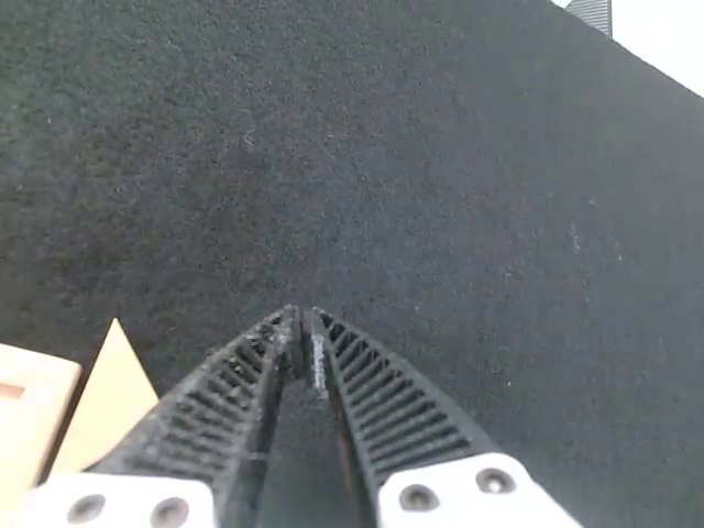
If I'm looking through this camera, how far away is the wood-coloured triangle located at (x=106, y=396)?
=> From the viewpoint of this photo, the wood-coloured triangle located at (x=106, y=396) is 149 millimeters away.
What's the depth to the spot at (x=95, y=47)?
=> The spot at (x=95, y=47) has a depth from the camera of 193 millimeters.
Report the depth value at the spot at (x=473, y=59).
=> Seen from the camera, the spot at (x=473, y=59) lies at a depth of 267 millimeters.
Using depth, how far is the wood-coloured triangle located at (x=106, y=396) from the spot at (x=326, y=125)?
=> The estimated distance from the spot at (x=326, y=125) to the wood-coloured triangle located at (x=106, y=396) is 135 millimeters.
